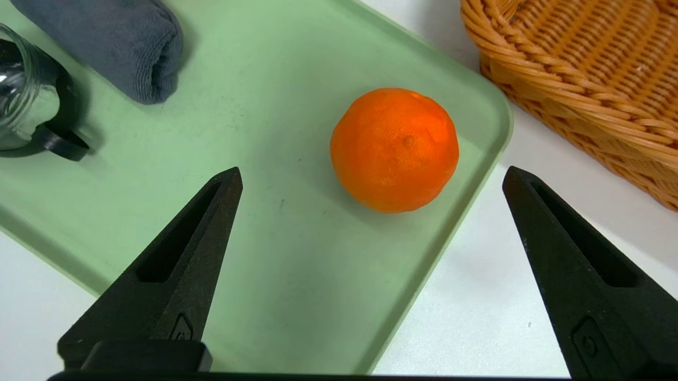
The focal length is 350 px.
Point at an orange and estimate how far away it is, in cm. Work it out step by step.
Pixel: (394, 150)
Edge pixels: (357, 200), (432, 99)
Size in pixels = √((432 - 357)² + (200 - 99)²) = 126 px
True size ≈ 6.7 cm
Depth = focal length × true size / size in pixels = 350 × 6.7 / 126 = 18.6 cm
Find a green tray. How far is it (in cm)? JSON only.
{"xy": [276, 274], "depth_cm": 23.1}
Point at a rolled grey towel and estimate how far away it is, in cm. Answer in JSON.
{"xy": [110, 42], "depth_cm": 19.8}
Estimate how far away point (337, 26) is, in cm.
25.7
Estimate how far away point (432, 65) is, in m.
0.252
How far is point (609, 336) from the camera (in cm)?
6.8
